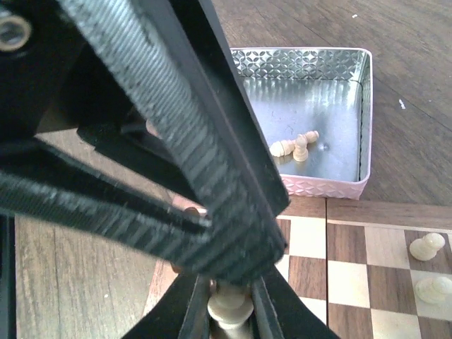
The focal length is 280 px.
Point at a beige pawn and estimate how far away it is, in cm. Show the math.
Location: (300, 152)
Edge pixels: (300, 134), (300, 161)
Size in the image = 161 - 134 = 27 px
True size ≈ 2.8 cm
Depth = focal length * true size / size in the image = 280 * 2.8 / 27 = 29.0 cm
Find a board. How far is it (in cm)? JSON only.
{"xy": [347, 263], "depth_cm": 21.3}
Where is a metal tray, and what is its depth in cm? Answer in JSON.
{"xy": [304, 90], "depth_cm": 34.4}
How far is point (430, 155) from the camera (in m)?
0.27
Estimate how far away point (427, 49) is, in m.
0.35
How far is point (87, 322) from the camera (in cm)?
25.2
